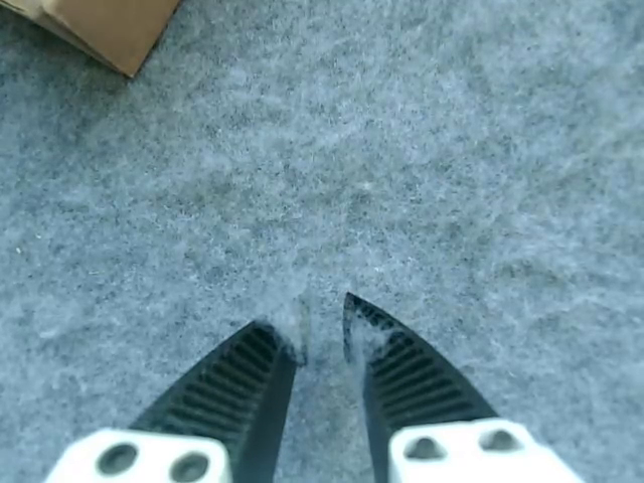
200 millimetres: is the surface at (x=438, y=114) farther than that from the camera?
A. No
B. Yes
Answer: A
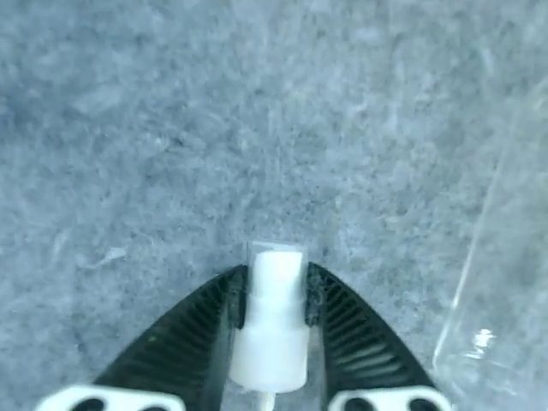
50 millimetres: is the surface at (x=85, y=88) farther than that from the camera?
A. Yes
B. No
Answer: A
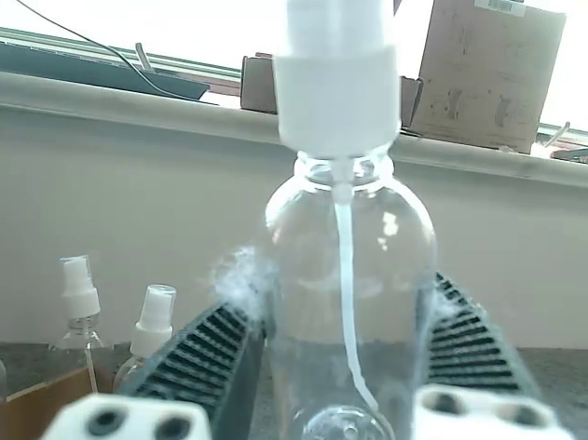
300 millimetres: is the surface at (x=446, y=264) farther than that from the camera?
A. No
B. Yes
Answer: B
